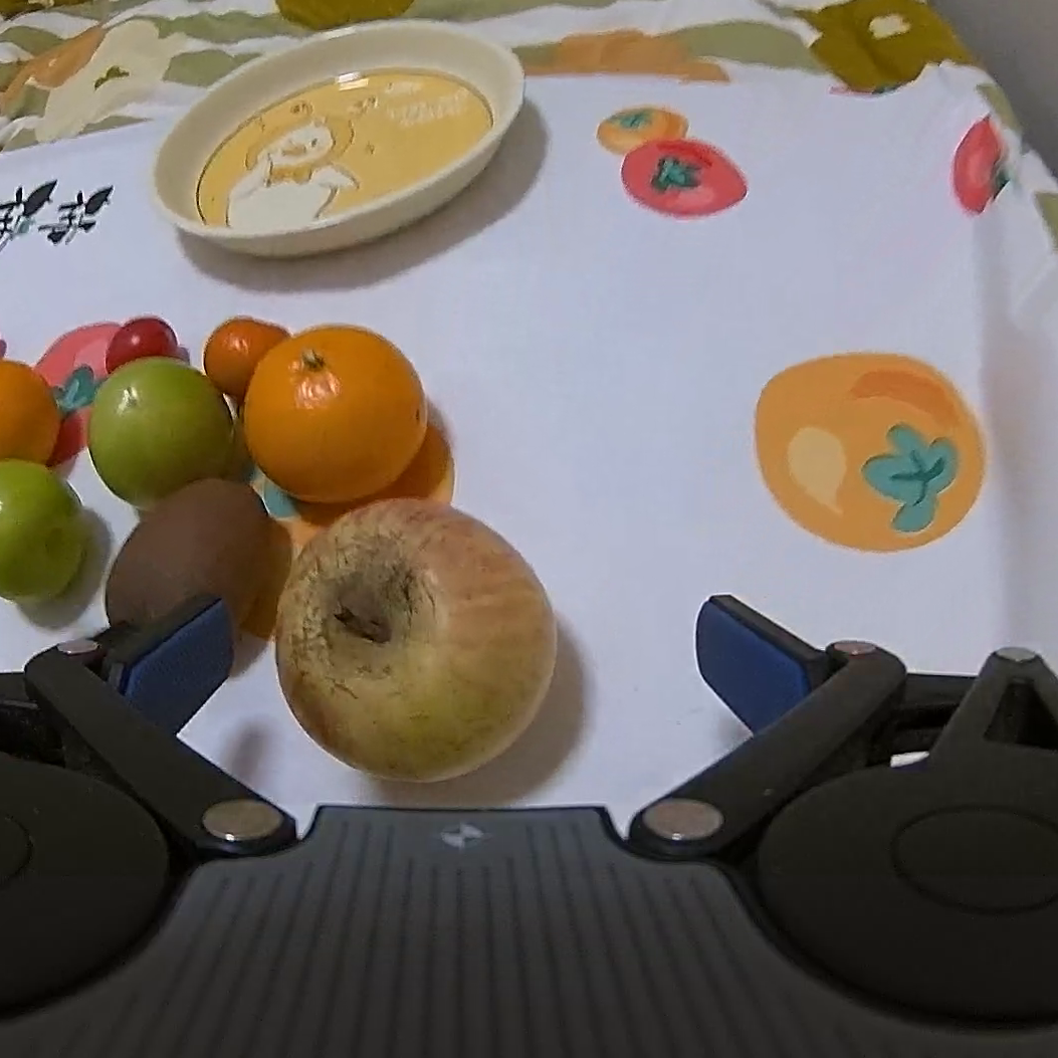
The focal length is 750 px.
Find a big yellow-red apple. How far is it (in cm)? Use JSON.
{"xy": [418, 642], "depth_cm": 16.3}
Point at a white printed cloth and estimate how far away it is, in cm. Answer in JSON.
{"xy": [649, 331], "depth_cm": 27.8}
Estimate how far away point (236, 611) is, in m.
0.22
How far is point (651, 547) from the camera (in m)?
0.23
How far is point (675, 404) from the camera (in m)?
0.26
